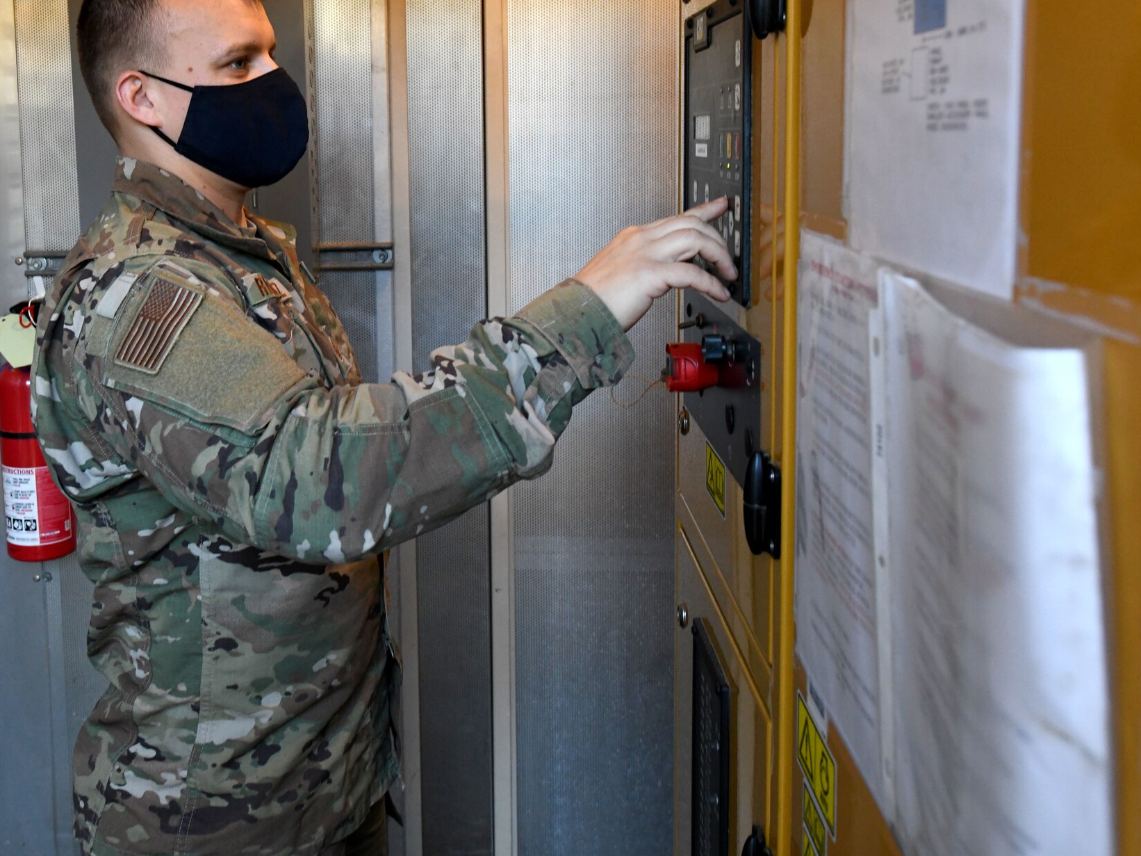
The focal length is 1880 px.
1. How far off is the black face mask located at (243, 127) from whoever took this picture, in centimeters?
167.1 centimeters or so.
